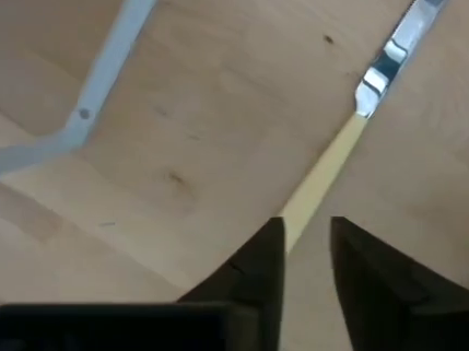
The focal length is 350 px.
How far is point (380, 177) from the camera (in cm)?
23.7
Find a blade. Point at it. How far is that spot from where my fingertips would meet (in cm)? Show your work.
Where the fingertips would meet: at (307, 232), depth ≈ 10.9 cm
Blade: at (419, 19), depth ≈ 20.8 cm
Ahead = object depth - fingertip depth = 20.8 - 10.9 = 9.9 cm
Right of the fingertips ≈ 7.6 cm
Down from the fingertips ≈ -10.9 cm
Straight-line distance = √(ahead² + right² + down²) = √(9.9² + 7.6² + (-10.9)²) = 16.6 cm
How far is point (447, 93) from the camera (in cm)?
21.9
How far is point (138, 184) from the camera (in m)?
0.25
